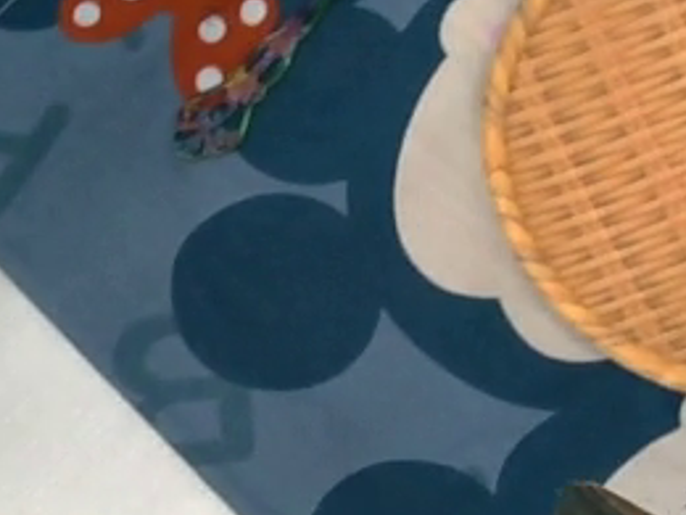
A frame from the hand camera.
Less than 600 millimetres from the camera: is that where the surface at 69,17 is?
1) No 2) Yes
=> 2)
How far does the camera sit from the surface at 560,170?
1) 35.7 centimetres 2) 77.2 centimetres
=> 1)
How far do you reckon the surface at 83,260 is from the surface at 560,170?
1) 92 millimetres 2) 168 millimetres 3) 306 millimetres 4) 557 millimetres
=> 2)
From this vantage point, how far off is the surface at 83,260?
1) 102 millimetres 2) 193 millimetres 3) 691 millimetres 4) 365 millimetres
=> 4)
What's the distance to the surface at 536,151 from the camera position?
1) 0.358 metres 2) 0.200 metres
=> 1)
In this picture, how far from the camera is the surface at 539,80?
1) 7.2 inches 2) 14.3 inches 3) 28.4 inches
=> 2)
